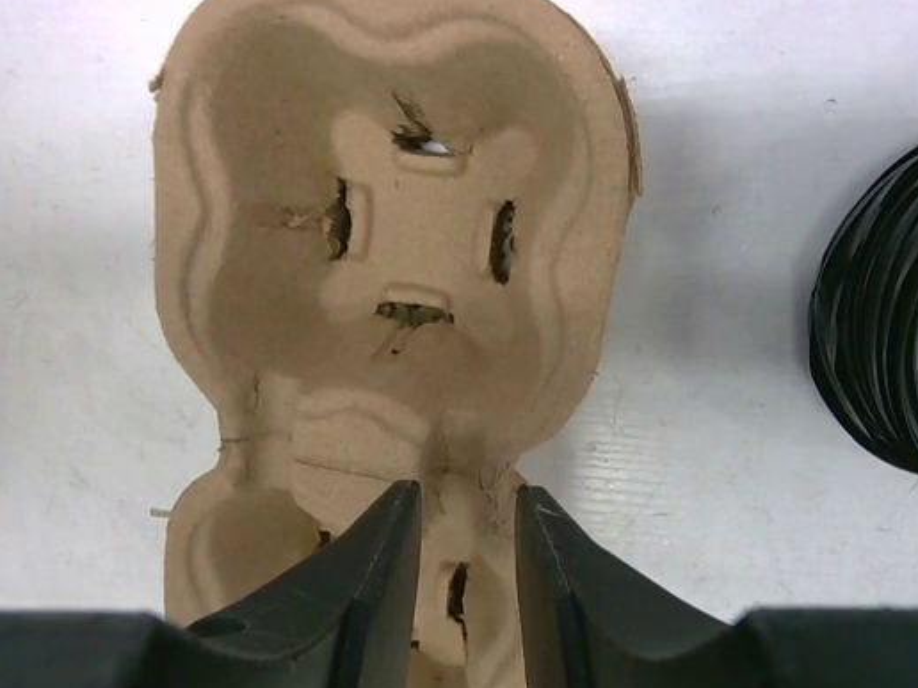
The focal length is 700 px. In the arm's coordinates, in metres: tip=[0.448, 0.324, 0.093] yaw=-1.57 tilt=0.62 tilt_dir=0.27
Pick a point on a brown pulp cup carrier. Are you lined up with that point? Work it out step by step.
Brown pulp cup carrier: pixel (397, 168)
Going straight down, the gripper lands at: (478, 472)
Gap right in the image ≈ -0.029 m
Gap up in the image ≈ 0.070 m
Image right, in the arm's axes = (cos(yaw), sin(yaw)) = (cos(-1.57), sin(-1.57)) = (0.001, -1.000)
Image up, in the arm's axes = (-sin(yaw), cos(yaw)) = (1.000, 0.001)
Move = gap right × image right + gap up × image up = -0.029 × (0.001, -1.000) + 0.070 × (1.000, 0.001) = (0.070, 0.029) m
New position = tip + move = (0.448, 0.324) + (0.070, 0.029) = (0.518, 0.353) m
Distance to move = √(0.070² + 0.029²) = 0.076 m
Lined up (within 0.02 m)? 0.076 ≥ 0.02, so no
